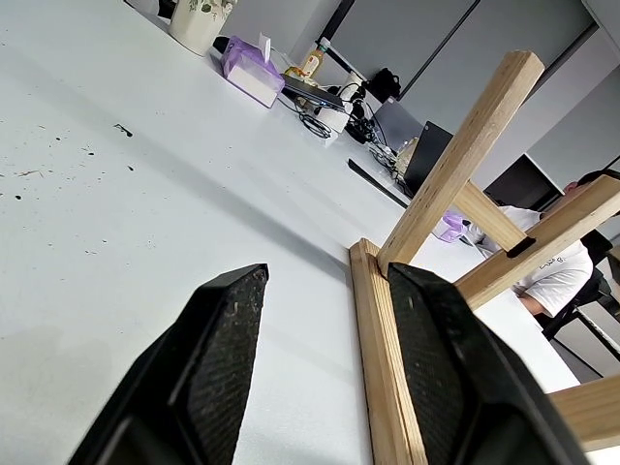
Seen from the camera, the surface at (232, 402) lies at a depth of 72 millimetres.
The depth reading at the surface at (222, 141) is 332 millimetres.
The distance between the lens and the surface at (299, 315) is 204 millimetres.
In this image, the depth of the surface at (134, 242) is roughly 161 millimetres.
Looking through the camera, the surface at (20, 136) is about 163 millimetres away.
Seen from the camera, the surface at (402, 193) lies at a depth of 948 millimetres.
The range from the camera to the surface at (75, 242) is 140 millimetres.
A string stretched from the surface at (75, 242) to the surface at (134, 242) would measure 26 millimetres.
